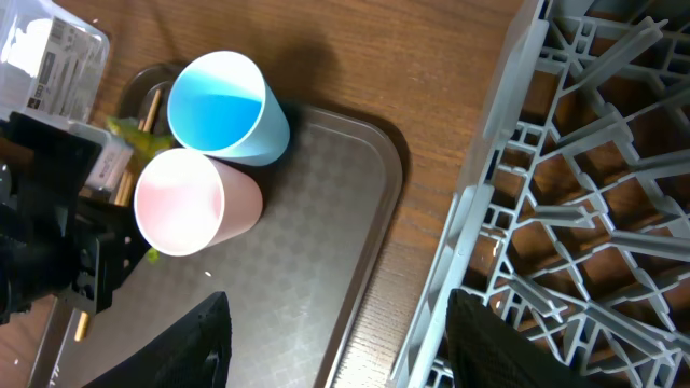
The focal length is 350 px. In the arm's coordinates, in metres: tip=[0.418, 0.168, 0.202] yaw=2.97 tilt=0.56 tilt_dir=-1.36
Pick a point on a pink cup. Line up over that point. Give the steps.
Pink cup: at (197, 198)
Where the gripper would land: (399, 255)
Offset right in the image ≈ -0.160 m
Offset up in the image ≈ 0.046 m
Image right, in the arm's axes = (cos(yaw), sin(yaw)) = (cos(2.97), sin(2.97)) = (-0.985, 0.171)
Image up, in the arm's axes = (-sin(yaw), cos(yaw)) = (-0.171, -0.985)
Move = offset right × image right + offset up × image up = -0.160 × (-0.985, 0.171) + 0.046 × (-0.171, -0.985) = (0.150, -0.073) m
New position = tip + move = (0.418, 0.168) + (0.150, -0.073) = (0.568, 0.095) m
Length of the move = √(0.150² + (-0.073)²) = 0.167 m
Lined up already (within 0.02 m)? 0.167 ≥ 0.02, so no
